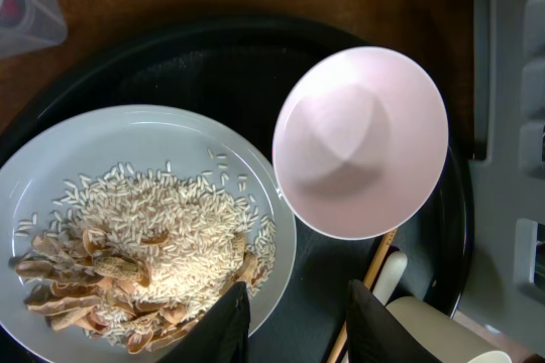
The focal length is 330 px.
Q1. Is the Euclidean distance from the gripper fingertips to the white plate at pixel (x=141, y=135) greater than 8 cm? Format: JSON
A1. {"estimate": true}

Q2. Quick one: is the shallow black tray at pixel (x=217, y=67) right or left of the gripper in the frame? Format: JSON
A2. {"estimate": "left"}

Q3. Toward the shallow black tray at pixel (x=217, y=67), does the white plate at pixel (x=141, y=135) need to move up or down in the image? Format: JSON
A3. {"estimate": "up"}

